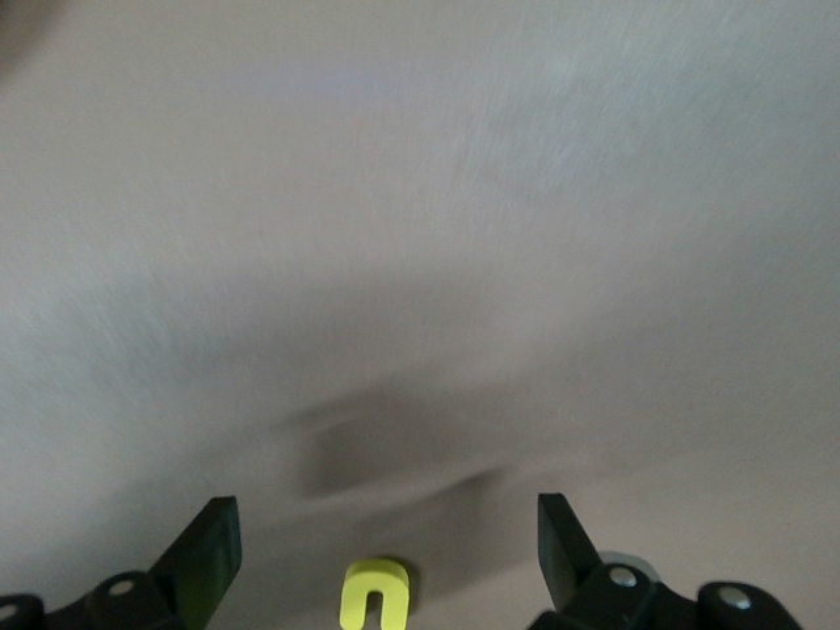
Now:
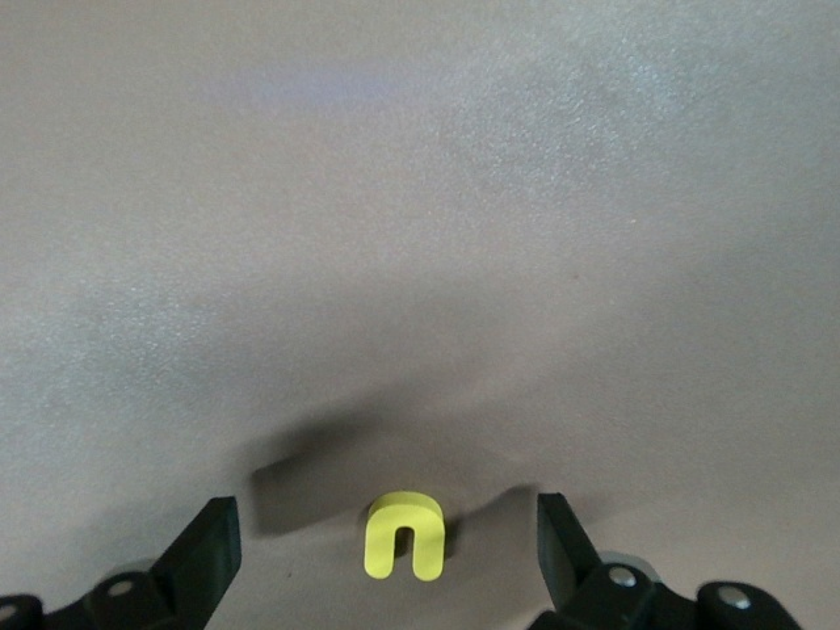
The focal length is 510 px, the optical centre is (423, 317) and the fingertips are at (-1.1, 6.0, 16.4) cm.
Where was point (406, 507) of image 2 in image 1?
[377, 574]
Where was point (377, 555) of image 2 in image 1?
[350, 611]
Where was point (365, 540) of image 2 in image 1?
[341, 595]
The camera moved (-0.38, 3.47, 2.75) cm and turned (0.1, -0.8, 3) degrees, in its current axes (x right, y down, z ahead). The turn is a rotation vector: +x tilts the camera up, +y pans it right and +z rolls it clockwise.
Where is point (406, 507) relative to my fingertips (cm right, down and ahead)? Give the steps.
Same point in image 1: (377, 574)
Lens distortion: small
Corrected for the turn = (377, 574) rotated by (-0.1, 0.8, -3) degrees = (398, 577)
Parallax in y = 577 - 507 = 70 px
Pixels from centre = 577 - 317 = 260 px
Depth = (focal length * move down - pixels from centre * move ahead) / parallax = (510 * 3.47 - 260 * 2.75) / 70 = (1769.7 - 715) / 70 = 1054.7 / 70 = 15.1 cm
Right of the camera = (x - centre x) * depth / focal length = (406 - 423) * 15.1 / 510 = -0.5 cm
Down from the camera = (y - centre y) * depth / focal length = (507 - 317) * 15.1 / 510 = 5.6 cm
From the fingertips = (right, down, depth) - fingertips = (-0.5, 5.6, 15.1) - (-1.1, 6.0, 16.4) = (0.6, -0.4, -1.3) cm
Would closing now pinch that exact spot? yes
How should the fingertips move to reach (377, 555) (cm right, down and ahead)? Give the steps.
Same point in image 1: (350, 611)
Lens distortion: small
Corrected for the turn = (350, 611) rotated by (-0.1, 0.8, -3) degrees = (373, 615)
Parallax in y = 615 - 555 = 60 px
Pixels from centre = 615 - 317 = 298 px
Depth = (focal length * move down - pixels from centre * move ahead) / parallax = (510 * 3.47 - 298 * 2.75) / 60 = (1769.7 - 819.5) / 60 = 950.2 / 60 = 15.8 cm
Right of the camera = (x - centre x) * depth / focal length = (377 - 423) * 15.8 / 510 = -1.4 cm
Down from the camera = (y - centre y) * depth / focal length = (555 - 317) * 15.8 / 510 = 7.4 cm
From the fingertips = (right, down, depth) - fingertips = (-1.4, 7.4, 15.8) - (-1.1, 6.0, 16.4) = (-0.3, 1.4, -0.6) cm
Would closing now pinch that exact spot? maybe
